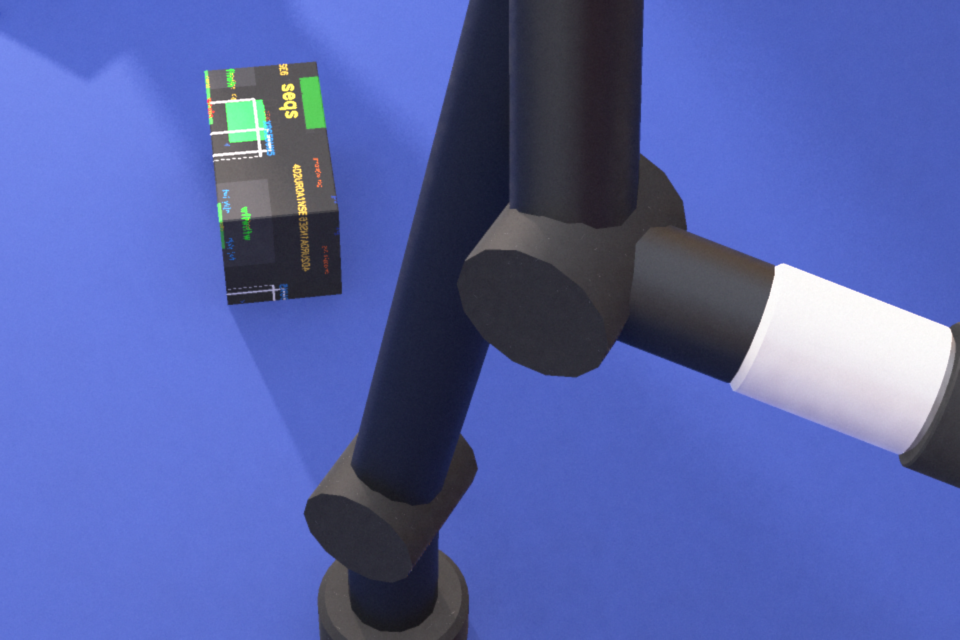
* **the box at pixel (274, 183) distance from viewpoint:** 1.26 m
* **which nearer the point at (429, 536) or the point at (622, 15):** The point at (622, 15)
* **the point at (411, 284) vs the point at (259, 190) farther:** The point at (259, 190)
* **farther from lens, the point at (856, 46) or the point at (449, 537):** The point at (856, 46)
